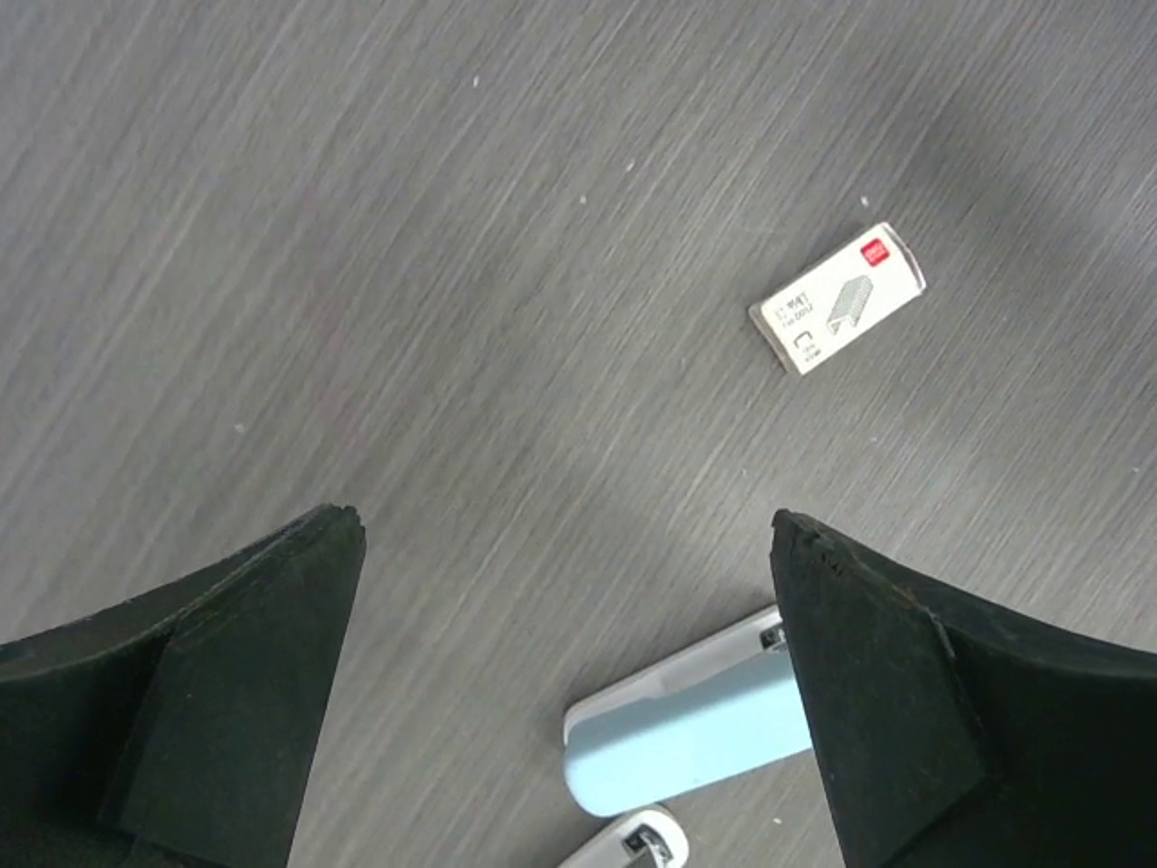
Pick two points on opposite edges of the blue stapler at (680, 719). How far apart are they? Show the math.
Physical size ≈ 4.7 cm
Endpoints: (660, 663), (704, 785)
Size in pixels = √((704 - 660)² + (785 - 663)²) = 130 px
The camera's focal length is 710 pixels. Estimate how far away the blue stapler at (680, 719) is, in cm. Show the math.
Distance = focal length · physical size / size in pixels = 710 · 4.7 / 130 = 25.7 cm
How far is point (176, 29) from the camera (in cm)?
25.0
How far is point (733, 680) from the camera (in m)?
0.239
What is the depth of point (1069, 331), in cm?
27.9
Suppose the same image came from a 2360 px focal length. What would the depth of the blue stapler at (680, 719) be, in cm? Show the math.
Distance = focal length · physical size / size in pixels = 2360 · 4.7 / 130 = 85.3 cm
